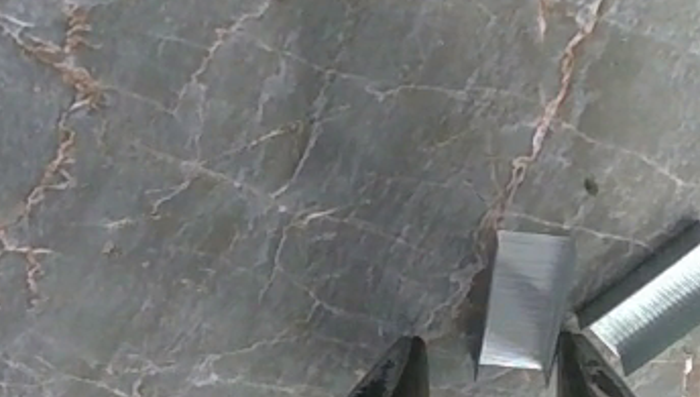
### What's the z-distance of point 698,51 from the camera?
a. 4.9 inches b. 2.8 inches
a

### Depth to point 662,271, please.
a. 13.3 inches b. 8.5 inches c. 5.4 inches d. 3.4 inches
c

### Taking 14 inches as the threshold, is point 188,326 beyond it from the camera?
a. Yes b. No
b

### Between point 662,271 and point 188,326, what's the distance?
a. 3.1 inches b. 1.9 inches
a

